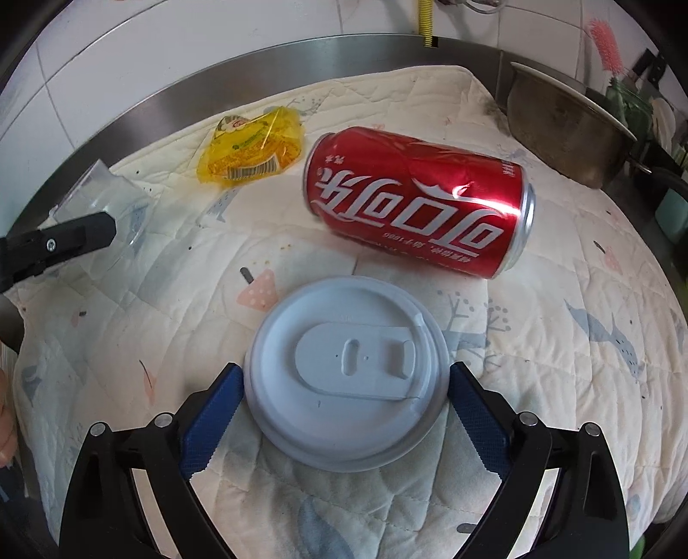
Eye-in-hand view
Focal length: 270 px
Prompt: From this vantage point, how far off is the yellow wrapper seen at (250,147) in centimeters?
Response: 17.9 centimeters

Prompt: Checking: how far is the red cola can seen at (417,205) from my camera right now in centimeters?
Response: 10.6 centimeters

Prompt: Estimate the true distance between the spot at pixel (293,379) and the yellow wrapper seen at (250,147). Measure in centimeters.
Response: 17.9 centimeters

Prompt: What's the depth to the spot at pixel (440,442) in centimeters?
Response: 9.5 centimeters

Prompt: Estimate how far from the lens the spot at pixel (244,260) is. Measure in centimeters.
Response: 16.0 centimeters

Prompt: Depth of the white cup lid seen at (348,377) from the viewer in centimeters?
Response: 9.8 centimeters

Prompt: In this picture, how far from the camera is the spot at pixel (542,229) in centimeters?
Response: 15.3 centimeters

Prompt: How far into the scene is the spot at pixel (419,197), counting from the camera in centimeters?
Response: 10.4 centimeters

